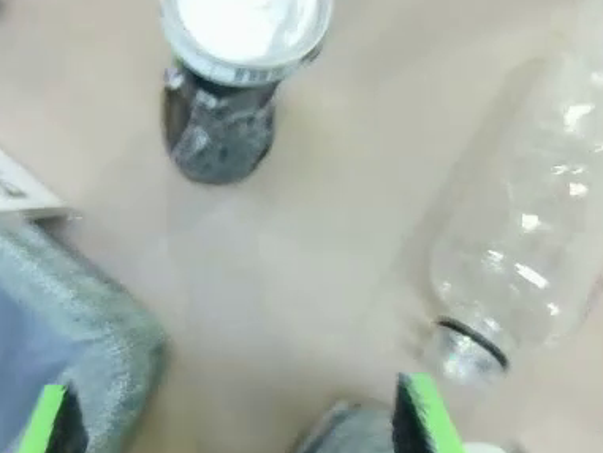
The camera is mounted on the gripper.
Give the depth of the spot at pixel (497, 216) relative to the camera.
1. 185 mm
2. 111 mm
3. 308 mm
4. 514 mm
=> 3
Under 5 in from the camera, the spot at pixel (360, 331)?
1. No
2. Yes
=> 1
